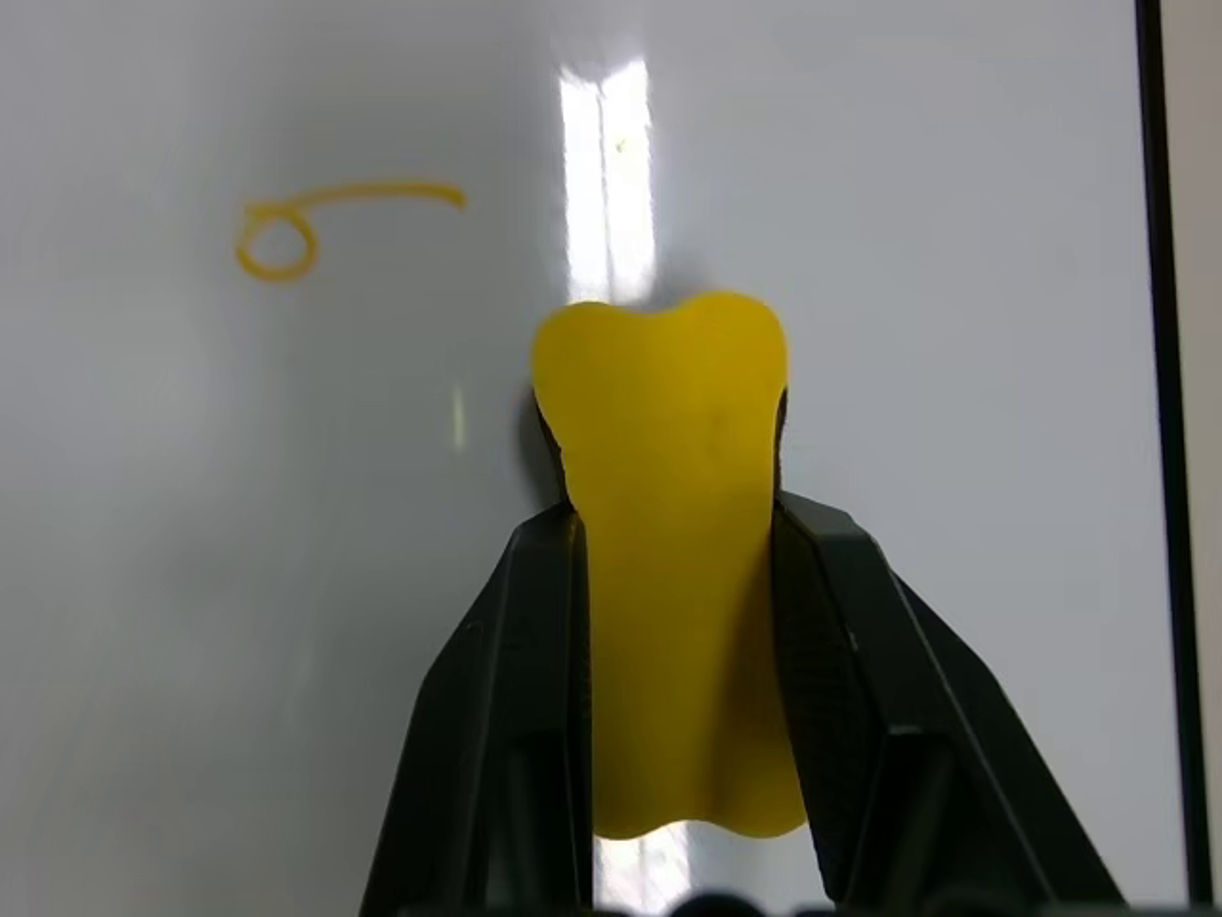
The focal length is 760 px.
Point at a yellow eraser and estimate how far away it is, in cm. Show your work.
Position in the image: (669, 554)
Opposite edges: (658, 312), (676, 822)
Apparent span = √((676 − 658)² + (822 − 312)²) = 510 px
True span ≈ 6.2 cm
Distance from the camera = focal length × true span / apparent span = 760 × 6.2 / 510 = 9.2 cm
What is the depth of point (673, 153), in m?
0.121
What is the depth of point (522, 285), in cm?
11.7
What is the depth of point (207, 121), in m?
0.112
